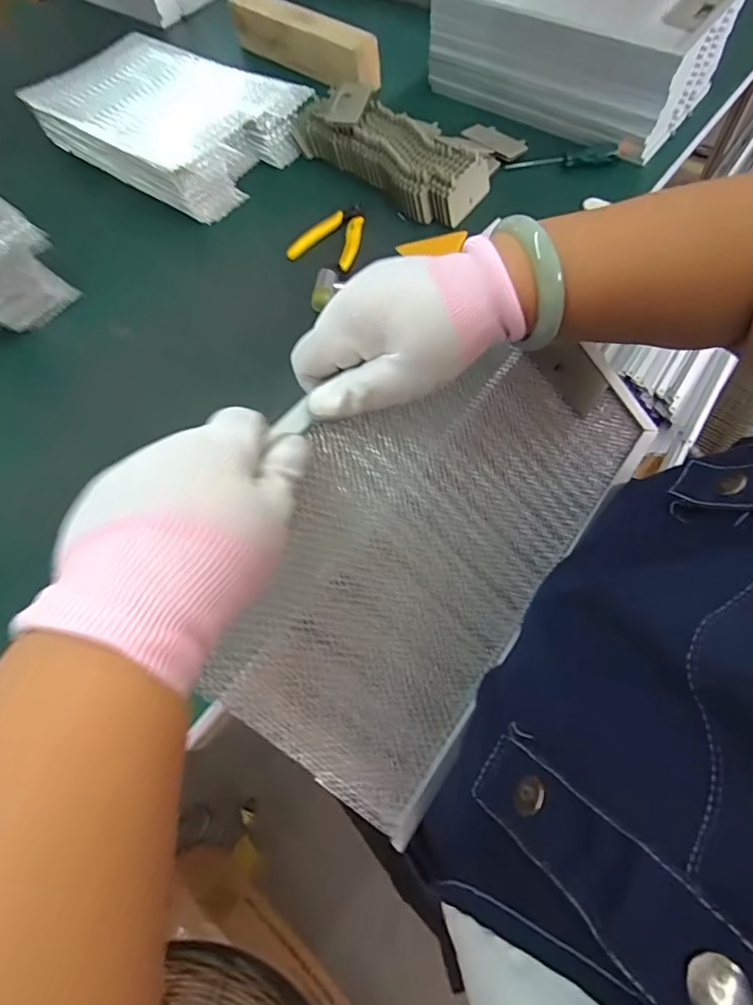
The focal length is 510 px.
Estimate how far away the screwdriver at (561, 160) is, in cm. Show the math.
Edge pixels: (503, 165), (618, 158)
Real size parallel to the image plane ≈ 14.7 cm
Size in pixels = sqrt((618 - 503)^2 + (165 - 158)^2) = 115 px
Distance from the camera = focal length * real size / size in pixels = 510 * 14.7 / 115 = 65.2 cm
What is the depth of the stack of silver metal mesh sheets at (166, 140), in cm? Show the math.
Edge pixels: (34, 84), (288, 165)
Real size parallel to the image plane ≈ 36.8 cm
Size in pixels = sqrt((288 - 34)^2 + (165 - 84)^2) = 267 px
Distance from the camera = focal length * real size / size in pixels = 510 * 36.8 / 267 = 70.3 cm
